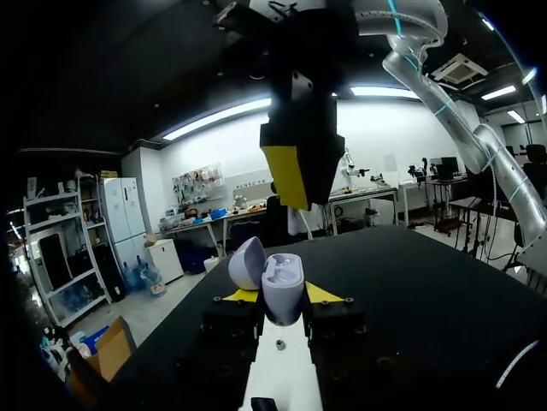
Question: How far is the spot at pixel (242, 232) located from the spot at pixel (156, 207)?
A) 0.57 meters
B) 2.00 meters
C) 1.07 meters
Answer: B

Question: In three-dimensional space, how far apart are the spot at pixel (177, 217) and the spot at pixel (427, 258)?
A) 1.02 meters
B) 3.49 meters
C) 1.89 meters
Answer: B

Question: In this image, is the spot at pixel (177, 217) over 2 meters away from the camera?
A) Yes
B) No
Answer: A

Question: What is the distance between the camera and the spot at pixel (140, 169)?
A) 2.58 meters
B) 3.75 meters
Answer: A

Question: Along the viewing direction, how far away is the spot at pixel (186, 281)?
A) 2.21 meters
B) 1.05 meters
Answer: A

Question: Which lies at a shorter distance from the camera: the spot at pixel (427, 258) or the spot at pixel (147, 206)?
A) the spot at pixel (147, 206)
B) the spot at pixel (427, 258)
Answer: B

